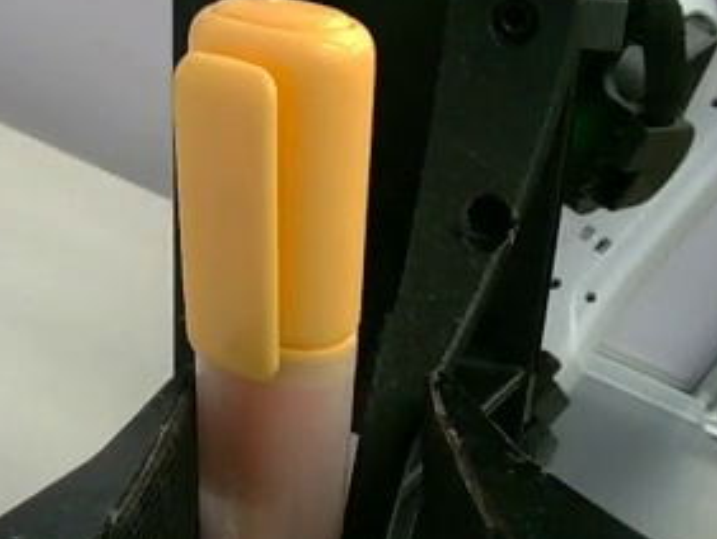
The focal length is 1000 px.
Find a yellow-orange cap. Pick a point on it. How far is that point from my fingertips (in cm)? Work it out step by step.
Where the fingertips would meet: at (305, 398), depth ≈ 14.9 cm
Yellow-orange cap: at (278, 72), depth ≈ 11.0 cm
Forward = object depth - fingertip depth = 11.0 - 14.9 = -3.9 cm
Right of the fingertips ≈ -0.3 cm
Down from the fingertips ≈ -4.1 cm
Distance = sqrt(forward^2 + right^2 + down^2) = sqrt((-3.9)^2 + (-0.3)^2 + (-4.1)^2) = 5.7 cm
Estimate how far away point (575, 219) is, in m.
0.492
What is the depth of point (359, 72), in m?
0.112
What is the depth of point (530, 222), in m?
0.182
